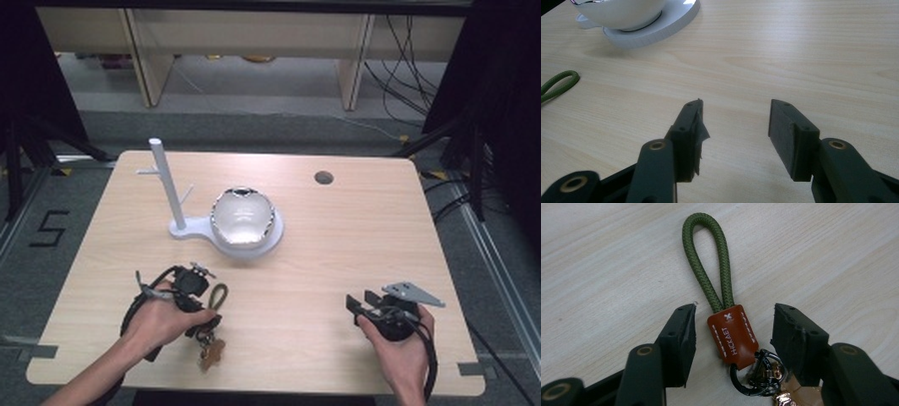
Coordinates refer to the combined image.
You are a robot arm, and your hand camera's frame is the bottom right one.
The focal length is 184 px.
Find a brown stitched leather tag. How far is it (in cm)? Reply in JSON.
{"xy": [731, 337], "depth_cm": 11.8}
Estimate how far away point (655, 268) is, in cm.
12.6
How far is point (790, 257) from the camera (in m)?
0.138
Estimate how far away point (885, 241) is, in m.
0.148
